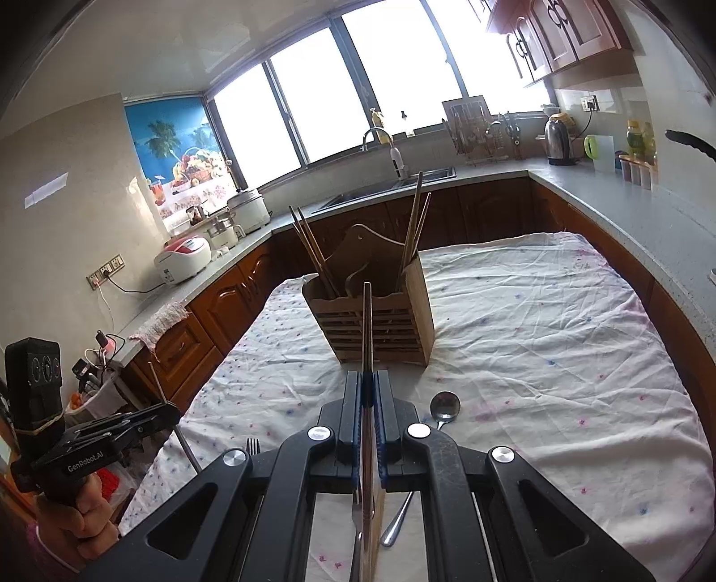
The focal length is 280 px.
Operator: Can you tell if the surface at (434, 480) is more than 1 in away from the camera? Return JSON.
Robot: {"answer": true}
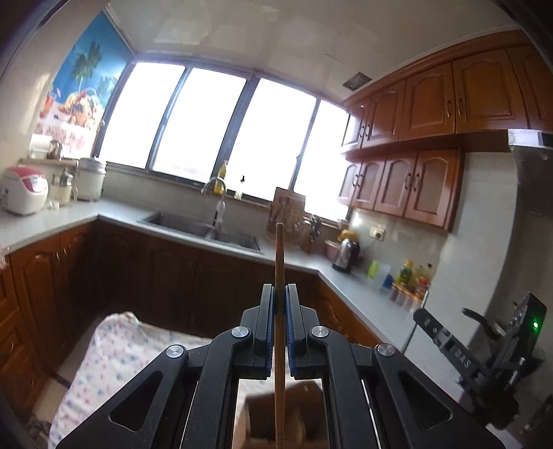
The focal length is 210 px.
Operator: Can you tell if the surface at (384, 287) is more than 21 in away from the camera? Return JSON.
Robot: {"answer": true}
